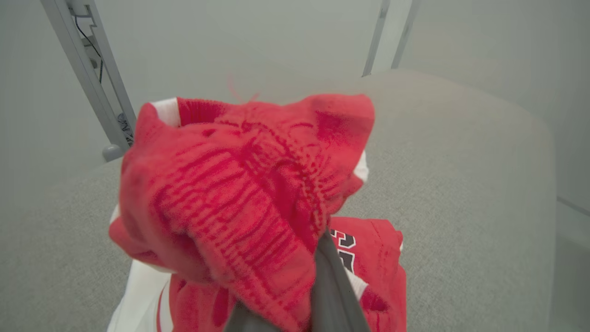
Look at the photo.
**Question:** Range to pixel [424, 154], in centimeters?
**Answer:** 31.3 cm

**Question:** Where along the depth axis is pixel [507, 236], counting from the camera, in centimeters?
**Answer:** 22.8 cm

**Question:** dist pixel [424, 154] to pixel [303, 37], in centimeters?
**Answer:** 59.7 cm

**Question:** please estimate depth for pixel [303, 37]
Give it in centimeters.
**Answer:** 72.7 cm

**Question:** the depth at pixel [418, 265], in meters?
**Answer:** 0.191 m

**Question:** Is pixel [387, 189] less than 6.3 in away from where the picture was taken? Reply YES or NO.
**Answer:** NO

